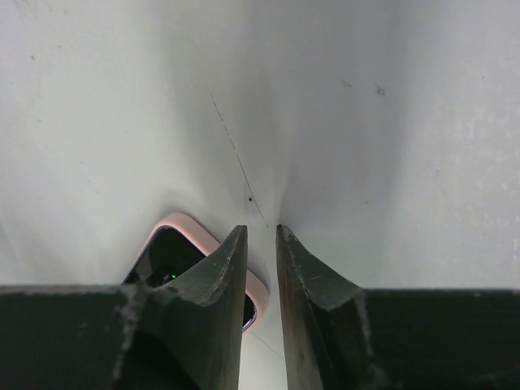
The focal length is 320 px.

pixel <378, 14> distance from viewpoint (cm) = 10.1
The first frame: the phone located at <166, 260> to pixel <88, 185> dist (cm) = 7.9
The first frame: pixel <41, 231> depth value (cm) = 25.4
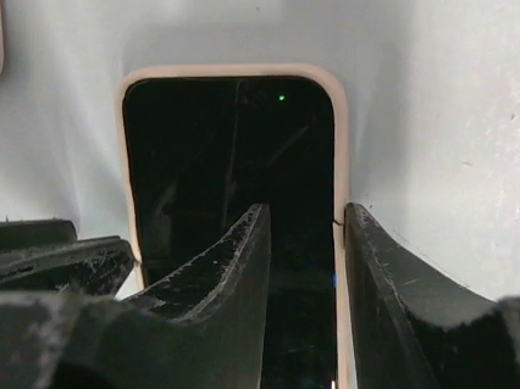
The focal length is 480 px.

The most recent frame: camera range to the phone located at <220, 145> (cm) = 15.9
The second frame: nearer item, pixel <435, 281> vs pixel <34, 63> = pixel <435, 281>
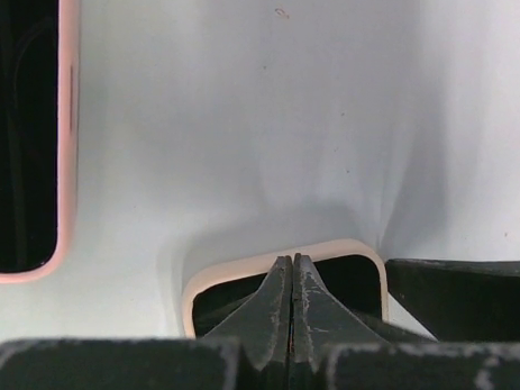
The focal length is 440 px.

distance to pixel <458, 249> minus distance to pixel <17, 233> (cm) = 4.4
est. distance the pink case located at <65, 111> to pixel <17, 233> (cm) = 3.8
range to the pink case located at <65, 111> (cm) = 12.2
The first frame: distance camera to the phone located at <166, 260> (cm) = 17.4
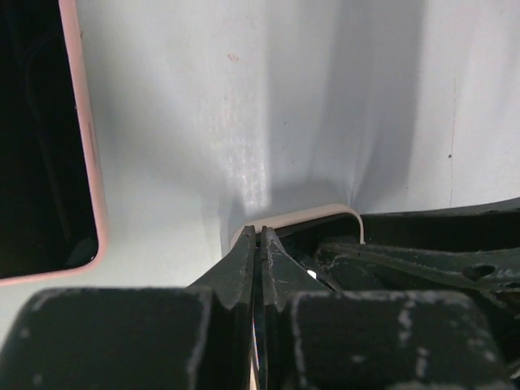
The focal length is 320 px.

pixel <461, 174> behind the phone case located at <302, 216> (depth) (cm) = 3.6
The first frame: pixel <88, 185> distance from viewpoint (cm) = 20.4
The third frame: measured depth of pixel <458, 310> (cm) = 14.1
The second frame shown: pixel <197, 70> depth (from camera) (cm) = 15.8
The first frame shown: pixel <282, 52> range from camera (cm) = 11.9
